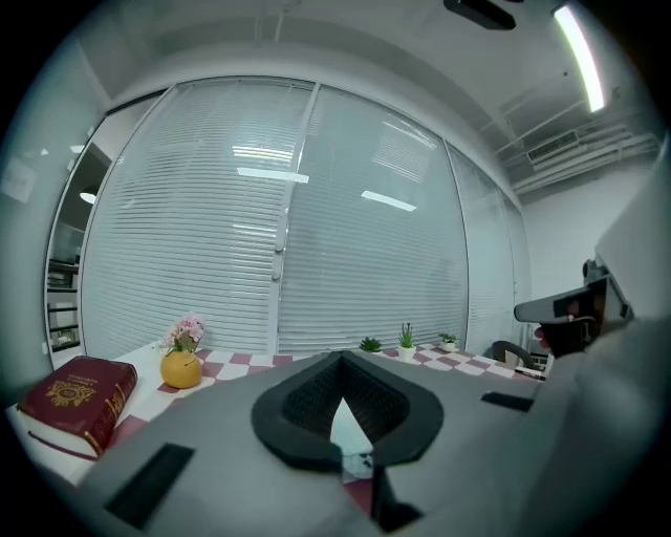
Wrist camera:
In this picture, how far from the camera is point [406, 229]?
739 millimetres
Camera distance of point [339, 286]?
611 millimetres
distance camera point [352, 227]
654 millimetres
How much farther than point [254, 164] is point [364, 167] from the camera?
157 millimetres
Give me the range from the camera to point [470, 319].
811 millimetres
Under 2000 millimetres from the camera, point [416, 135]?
Yes
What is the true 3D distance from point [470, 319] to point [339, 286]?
890 millimetres
